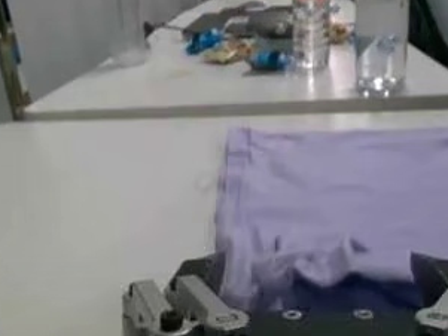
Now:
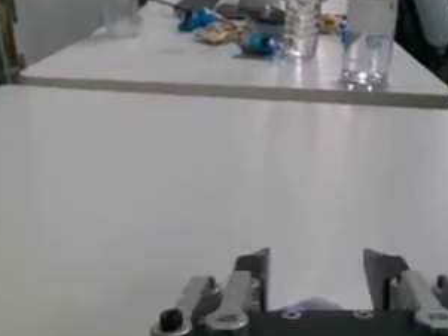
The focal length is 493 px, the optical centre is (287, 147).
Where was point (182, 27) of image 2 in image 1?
[190, 50]
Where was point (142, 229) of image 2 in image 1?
[139, 267]
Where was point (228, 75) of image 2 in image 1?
[239, 93]
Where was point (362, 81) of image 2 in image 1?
[378, 87]
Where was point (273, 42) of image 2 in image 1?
[283, 56]
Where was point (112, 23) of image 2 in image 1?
[119, 52]
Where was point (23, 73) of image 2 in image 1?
[27, 109]
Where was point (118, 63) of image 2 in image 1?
[124, 91]
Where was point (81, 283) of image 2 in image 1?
[68, 334]
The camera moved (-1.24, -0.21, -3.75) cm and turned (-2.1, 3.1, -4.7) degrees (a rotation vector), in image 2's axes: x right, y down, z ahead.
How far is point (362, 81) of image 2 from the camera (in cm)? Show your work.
In image 1: (378, 87)
Lens distortion: small
Without the rotation = (378, 87) rotated by (2.1, -3.1, 4.7) degrees = (356, 76)
Disparity in x = 356 − 362 = -6 px, too small to triangulate
Estimated depth ≈ 68.2 cm
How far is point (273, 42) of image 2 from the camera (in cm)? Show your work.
In image 1: (283, 56)
Lens distortion: small
Without the rotation = (283, 56) rotated by (2.1, -3.1, 4.7) degrees = (264, 36)
Disparity in x = 264 − 273 = -9 px, too small to triangulate
Estimated depth ≈ 83.6 cm
